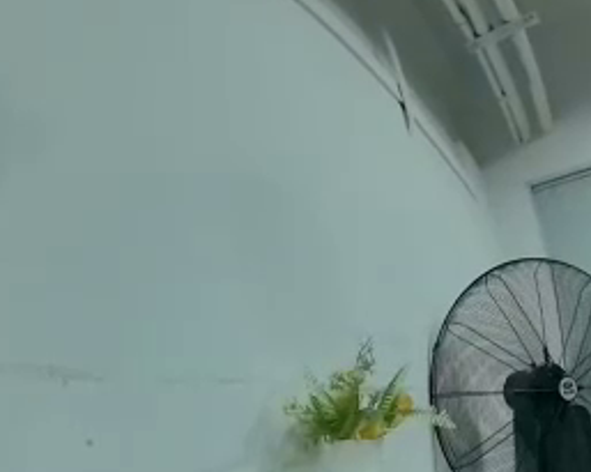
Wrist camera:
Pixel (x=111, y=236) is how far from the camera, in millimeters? 363 millimeters
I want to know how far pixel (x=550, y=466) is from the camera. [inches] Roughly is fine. 29 inches
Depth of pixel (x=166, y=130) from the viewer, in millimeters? 482 millimeters
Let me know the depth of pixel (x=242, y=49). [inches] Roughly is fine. 28 inches
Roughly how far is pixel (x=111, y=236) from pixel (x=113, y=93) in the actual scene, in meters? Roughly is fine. 0.21 meters
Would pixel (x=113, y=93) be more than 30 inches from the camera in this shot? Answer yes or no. no
